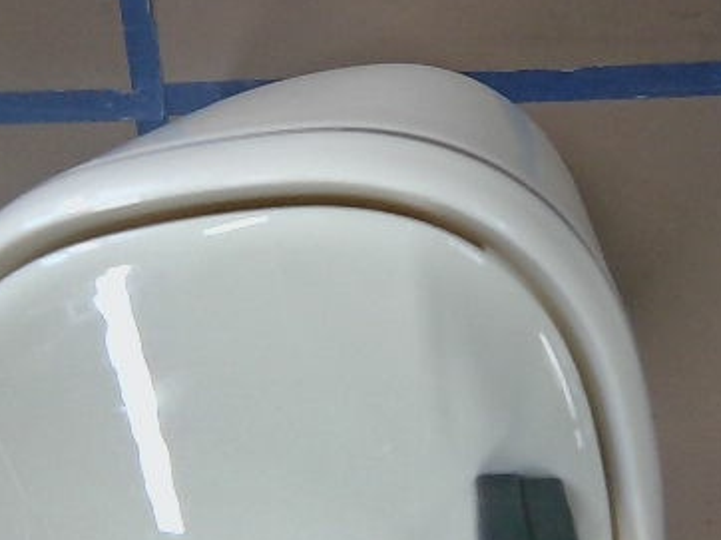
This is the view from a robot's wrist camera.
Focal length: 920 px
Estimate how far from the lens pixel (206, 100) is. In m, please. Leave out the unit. 0.274
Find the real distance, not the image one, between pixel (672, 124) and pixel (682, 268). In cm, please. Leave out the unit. 4.4
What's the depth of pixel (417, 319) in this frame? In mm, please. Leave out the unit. 140
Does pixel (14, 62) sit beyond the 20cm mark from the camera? yes
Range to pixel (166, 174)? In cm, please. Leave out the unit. 14.2
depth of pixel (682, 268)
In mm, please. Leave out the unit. 269
